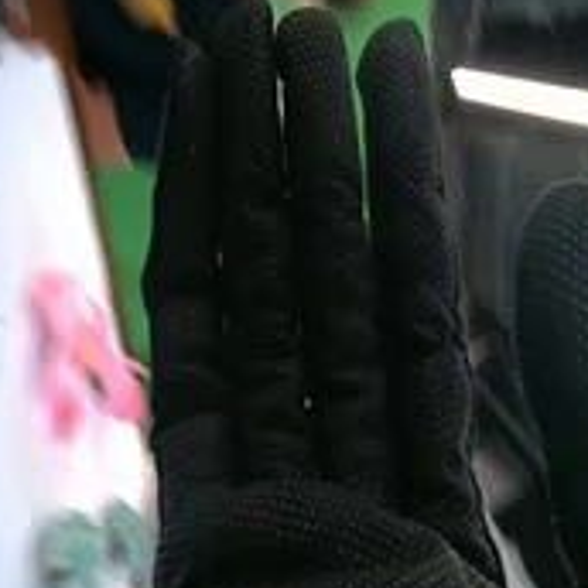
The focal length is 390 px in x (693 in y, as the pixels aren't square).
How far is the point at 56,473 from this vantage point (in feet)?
0.936

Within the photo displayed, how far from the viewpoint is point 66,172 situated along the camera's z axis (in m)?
0.392

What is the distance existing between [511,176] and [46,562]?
2207 millimetres

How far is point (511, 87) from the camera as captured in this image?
1786mm

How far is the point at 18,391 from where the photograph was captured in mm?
256

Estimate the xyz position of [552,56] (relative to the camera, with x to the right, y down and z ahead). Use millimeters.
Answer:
(1179, -611, 1718)

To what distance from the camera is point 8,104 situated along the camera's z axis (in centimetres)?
29.7

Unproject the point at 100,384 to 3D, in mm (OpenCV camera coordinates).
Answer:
(-184, 49, 372)

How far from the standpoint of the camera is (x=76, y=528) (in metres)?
0.268

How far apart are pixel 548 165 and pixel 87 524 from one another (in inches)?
80.78

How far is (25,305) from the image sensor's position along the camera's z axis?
0.279 meters

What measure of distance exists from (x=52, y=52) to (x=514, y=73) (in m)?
2.053

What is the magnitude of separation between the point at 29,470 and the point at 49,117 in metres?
0.202

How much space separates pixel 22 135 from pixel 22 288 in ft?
0.260

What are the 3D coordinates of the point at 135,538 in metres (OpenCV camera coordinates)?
(-0.149, 0.129, 0.363)

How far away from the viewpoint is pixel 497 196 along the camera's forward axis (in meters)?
2.090

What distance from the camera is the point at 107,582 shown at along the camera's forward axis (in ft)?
1.111
